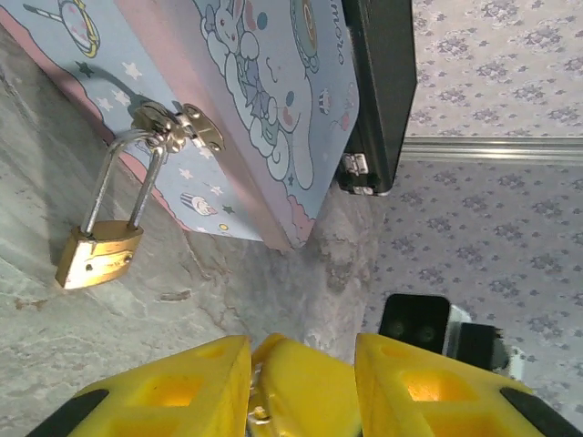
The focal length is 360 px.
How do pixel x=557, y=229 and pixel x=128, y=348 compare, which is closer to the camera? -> Pixel x=128, y=348 is in front.
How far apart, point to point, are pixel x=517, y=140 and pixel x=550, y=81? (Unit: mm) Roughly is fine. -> About 158 mm apart.
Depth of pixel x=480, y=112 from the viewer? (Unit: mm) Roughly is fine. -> Pixel x=480, y=112 sits about 721 mm away.
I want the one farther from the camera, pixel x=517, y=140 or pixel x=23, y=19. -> The more distant is pixel x=517, y=140.
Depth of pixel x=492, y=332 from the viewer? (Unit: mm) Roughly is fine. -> Somewhere near 172 mm.
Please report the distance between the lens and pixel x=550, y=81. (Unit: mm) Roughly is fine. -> 617 mm or so.
